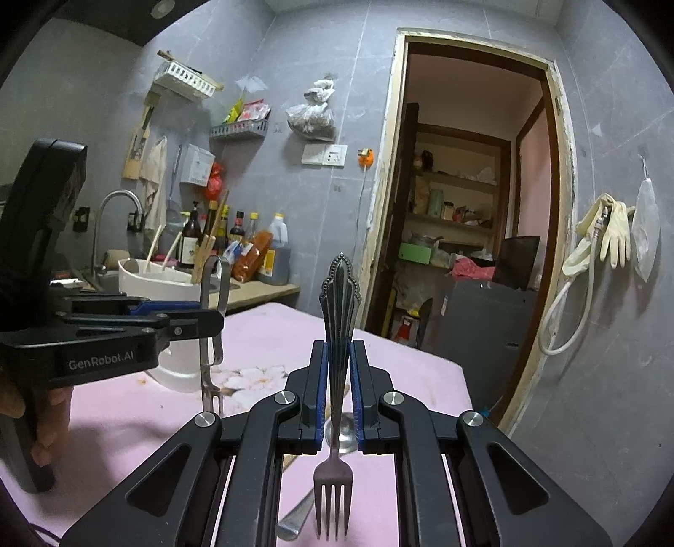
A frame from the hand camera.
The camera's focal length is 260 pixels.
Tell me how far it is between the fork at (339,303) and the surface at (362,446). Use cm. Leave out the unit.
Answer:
6.9
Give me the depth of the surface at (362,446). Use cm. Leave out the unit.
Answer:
6.8
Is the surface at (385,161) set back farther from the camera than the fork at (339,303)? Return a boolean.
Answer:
true
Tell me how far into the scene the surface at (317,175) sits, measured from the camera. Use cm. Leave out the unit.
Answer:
91.0
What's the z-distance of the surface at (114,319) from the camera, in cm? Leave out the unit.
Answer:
9.4
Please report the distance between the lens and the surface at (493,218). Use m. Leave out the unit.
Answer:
1.812
